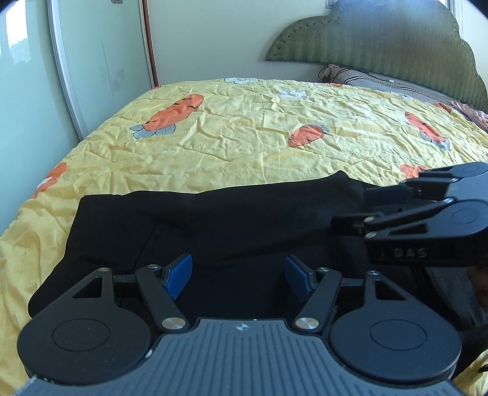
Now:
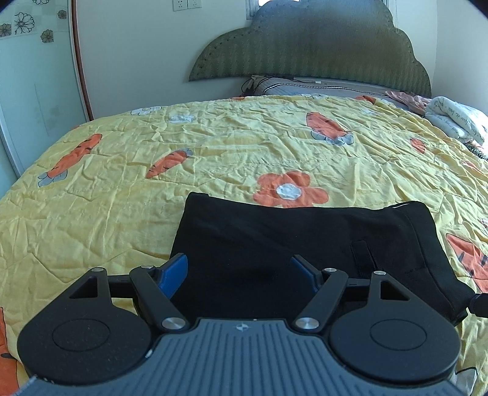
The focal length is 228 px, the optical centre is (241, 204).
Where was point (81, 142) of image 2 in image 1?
[178, 100]
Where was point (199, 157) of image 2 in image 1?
[337, 135]
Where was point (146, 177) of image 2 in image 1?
[290, 145]
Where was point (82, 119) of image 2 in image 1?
[149, 85]
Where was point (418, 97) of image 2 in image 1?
[481, 113]
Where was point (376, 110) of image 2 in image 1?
[454, 120]
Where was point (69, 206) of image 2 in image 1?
[196, 163]
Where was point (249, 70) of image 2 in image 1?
[325, 58]
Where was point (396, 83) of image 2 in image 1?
[458, 93]
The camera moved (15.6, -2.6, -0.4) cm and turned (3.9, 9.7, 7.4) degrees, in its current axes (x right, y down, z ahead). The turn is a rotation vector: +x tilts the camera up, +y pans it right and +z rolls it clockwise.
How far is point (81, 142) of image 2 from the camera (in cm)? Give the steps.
Same point in image 1: (178, 100)
Lens distortion: too large to triangulate
Depth by eye ~ 46.9 cm
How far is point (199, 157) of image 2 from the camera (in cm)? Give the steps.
Same point in image 1: (337, 135)
Lens distortion: too large to triangulate
Depth by eye ~ 38.0 cm
